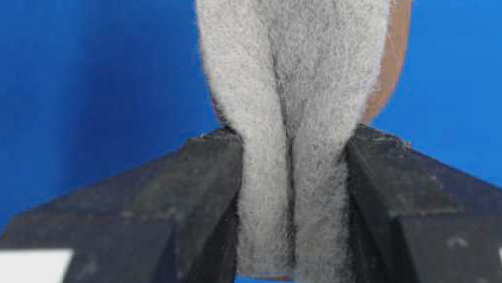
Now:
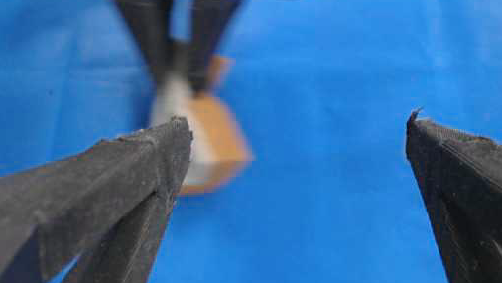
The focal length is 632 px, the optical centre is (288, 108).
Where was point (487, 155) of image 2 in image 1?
on the gripper
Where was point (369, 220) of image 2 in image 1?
out of view
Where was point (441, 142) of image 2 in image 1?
on the gripper
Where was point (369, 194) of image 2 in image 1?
out of view
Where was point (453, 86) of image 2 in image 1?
out of view
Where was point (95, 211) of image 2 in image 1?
on the gripper
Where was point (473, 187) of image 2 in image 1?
on the gripper
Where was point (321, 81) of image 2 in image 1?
out of view
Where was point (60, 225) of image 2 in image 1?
on the gripper
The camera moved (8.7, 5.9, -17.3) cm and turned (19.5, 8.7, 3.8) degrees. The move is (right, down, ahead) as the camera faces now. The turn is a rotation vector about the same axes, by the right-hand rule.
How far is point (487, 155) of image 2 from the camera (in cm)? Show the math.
Match in image 1: it moves with the camera, so can't triangulate
Estimated depth ≈ 12.4 cm
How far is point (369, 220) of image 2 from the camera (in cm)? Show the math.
Match in image 1: out of view, so can't triangulate
Estimated depth ≈ 38.0 cm
